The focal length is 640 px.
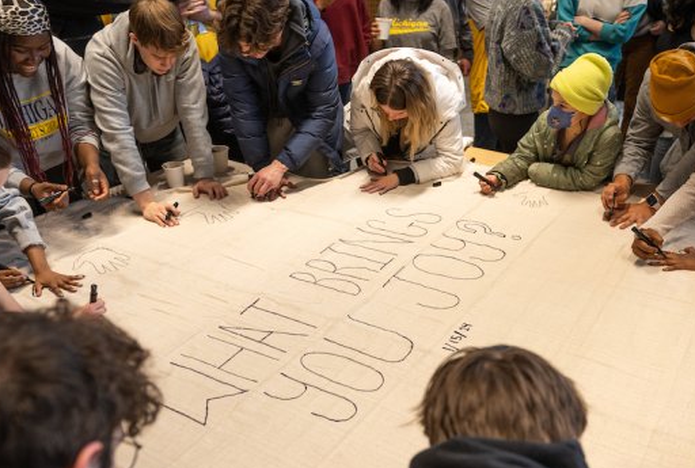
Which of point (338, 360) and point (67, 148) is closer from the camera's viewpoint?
point (338, 360)

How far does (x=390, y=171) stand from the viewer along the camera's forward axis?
2464 mm

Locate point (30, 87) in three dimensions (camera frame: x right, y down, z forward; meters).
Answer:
(-1.00, -0.46, 2.07)

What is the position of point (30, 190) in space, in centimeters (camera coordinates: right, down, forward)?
(-99, -13, 205)

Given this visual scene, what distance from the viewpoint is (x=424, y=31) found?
3.40 metres

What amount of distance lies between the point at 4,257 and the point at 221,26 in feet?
3.31

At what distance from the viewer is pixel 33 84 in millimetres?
2077

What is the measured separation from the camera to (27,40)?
6.24 ft

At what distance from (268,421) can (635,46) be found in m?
2.81

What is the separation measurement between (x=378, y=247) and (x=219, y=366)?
2.26 ft

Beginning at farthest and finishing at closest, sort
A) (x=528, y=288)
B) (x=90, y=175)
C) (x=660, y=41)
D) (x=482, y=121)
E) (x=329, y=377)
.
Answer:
1. (x=482, y=121)
2. (x=660, y=41)
3. (x=90, y=175)
4. (x=528, y=288)
5. (x=329, y=377)

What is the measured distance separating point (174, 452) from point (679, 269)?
1403 mm

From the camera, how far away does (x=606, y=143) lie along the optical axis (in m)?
2.22

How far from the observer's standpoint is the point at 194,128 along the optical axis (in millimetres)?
2383

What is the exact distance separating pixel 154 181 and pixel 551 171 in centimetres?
152

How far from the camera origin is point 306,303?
171cm

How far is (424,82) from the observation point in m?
2.28

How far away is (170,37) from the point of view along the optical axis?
203 cm

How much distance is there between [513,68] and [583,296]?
4.43ft

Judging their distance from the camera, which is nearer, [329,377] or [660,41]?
[329,377]

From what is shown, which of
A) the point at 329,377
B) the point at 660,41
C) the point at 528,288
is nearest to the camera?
the point at 329,377

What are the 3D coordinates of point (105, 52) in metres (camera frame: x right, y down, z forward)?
(-0.81, -0.61, 2.20)

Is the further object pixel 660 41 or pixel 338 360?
pixel 660 41
